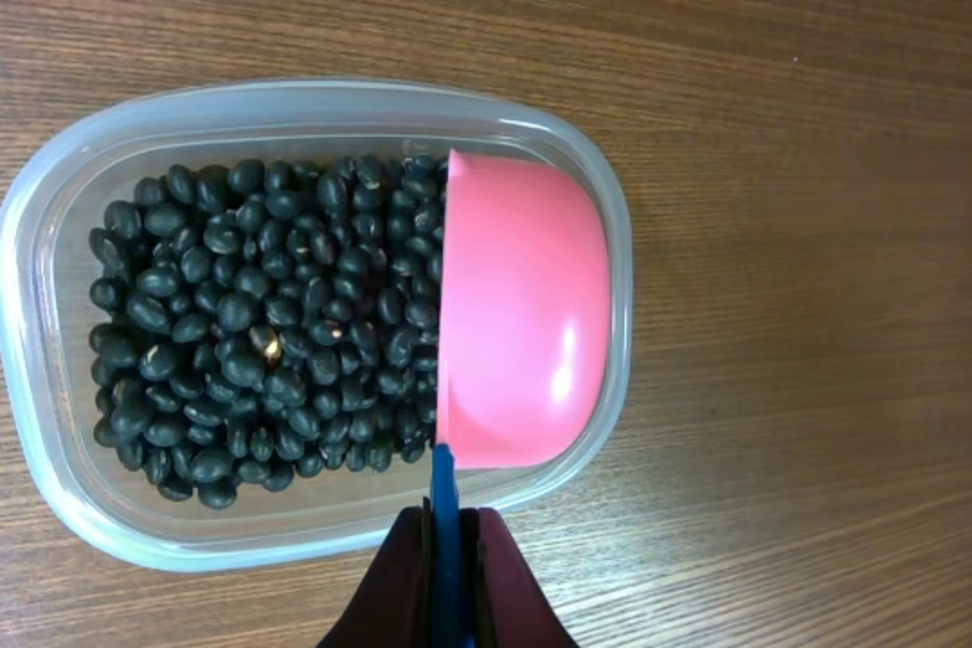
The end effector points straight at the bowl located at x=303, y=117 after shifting four centimetres to the left and six centimetres up.
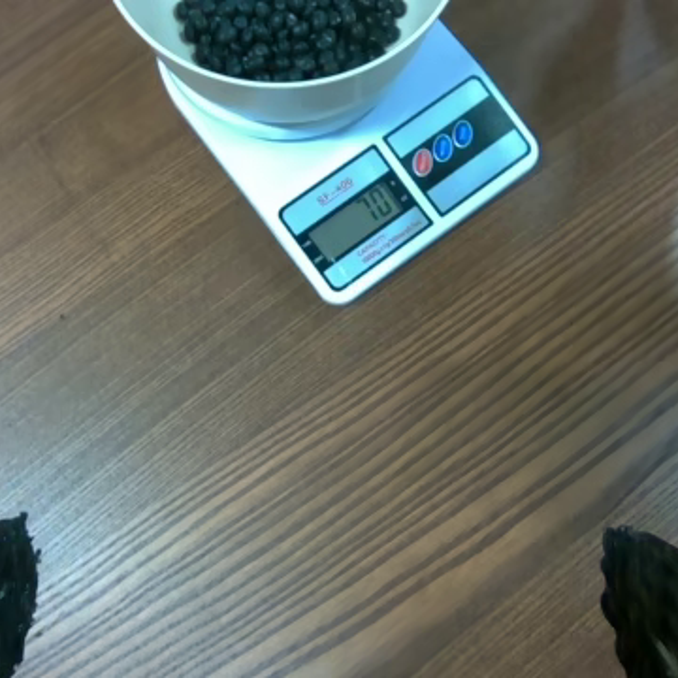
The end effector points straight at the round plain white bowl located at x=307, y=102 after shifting one centimetre to the left and five centimetres up.
